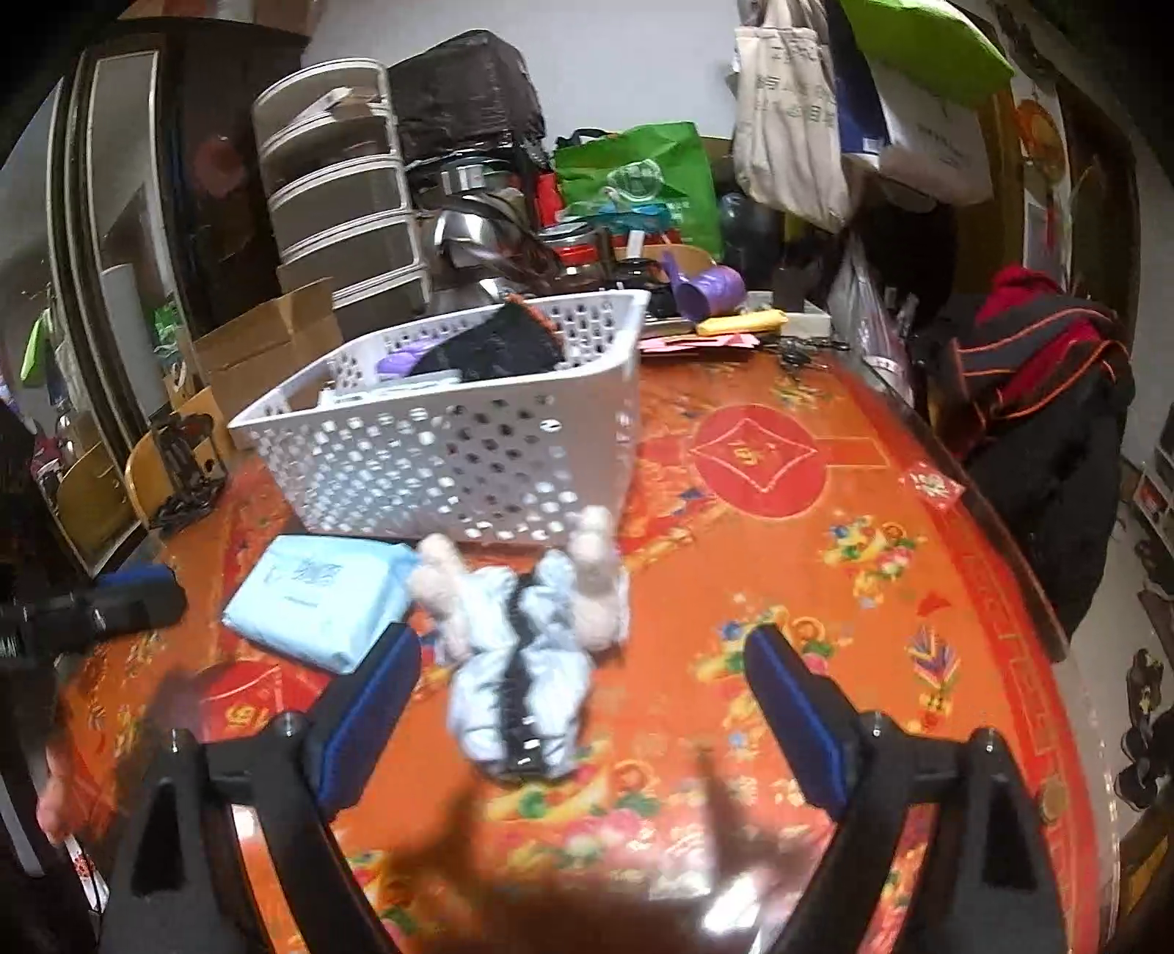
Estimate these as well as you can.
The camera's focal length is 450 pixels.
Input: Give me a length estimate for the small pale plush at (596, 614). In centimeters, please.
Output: Approximately 7 cm.
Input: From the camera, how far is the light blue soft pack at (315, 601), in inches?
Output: Approximately 9 in.
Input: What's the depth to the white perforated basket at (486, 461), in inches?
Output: Approximately 9 in.
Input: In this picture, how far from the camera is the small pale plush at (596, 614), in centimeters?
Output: Approximately 19 cm.
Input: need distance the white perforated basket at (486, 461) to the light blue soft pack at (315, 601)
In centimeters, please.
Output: Approximately 13 cm.
